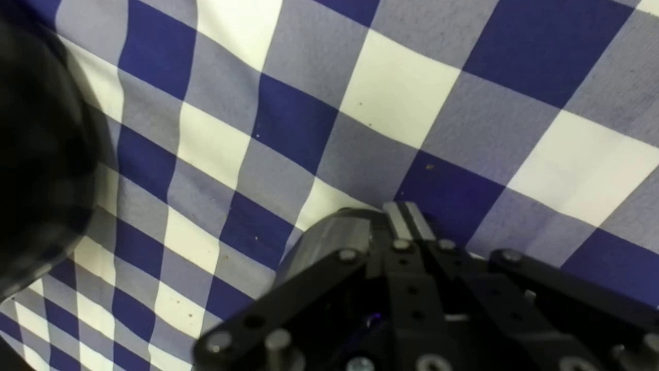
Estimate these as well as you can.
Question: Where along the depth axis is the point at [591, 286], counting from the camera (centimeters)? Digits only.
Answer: 11.0

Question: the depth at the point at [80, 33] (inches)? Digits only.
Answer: 9.0

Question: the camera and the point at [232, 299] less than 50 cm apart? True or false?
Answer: true

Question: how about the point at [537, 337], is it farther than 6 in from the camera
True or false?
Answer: false

